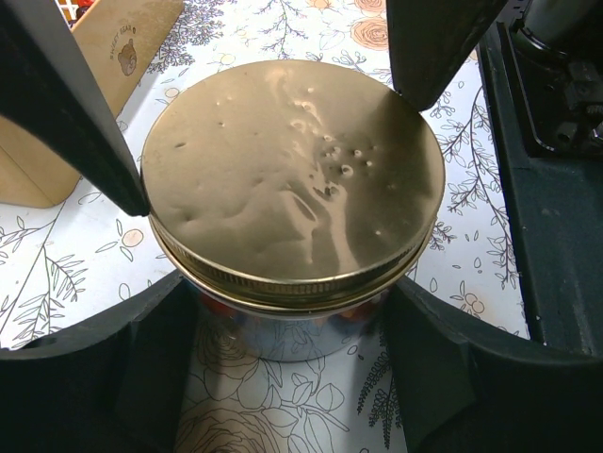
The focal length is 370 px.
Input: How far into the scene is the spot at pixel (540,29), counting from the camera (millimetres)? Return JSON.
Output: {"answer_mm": 224}
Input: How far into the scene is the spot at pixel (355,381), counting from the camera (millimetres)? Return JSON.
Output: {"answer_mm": 133}
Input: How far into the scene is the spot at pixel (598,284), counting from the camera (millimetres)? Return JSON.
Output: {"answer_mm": 158}
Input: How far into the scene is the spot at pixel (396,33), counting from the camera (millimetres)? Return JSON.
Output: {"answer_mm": 104}
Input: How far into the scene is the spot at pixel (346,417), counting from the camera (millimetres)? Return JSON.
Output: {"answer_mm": 127}
